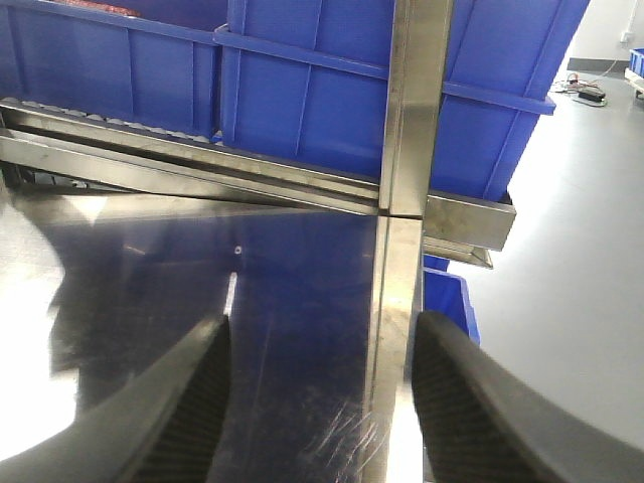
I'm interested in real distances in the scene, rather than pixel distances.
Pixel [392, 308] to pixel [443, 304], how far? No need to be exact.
85cm
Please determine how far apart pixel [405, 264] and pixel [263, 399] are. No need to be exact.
25cm
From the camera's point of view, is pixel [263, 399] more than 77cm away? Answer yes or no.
no
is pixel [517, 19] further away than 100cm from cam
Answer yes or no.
no
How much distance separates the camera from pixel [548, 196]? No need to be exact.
245cm
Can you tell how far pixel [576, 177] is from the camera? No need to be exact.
267cm
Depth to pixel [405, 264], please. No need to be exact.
58cm
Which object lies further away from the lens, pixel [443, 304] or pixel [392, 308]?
pixel [443, 304]
